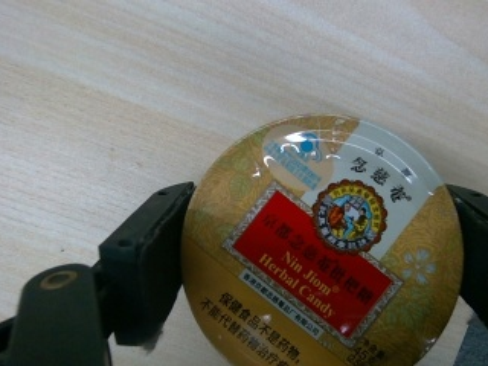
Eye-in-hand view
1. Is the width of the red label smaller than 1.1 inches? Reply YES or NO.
YES
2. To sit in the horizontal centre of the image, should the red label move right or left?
left
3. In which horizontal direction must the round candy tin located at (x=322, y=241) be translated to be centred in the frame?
left
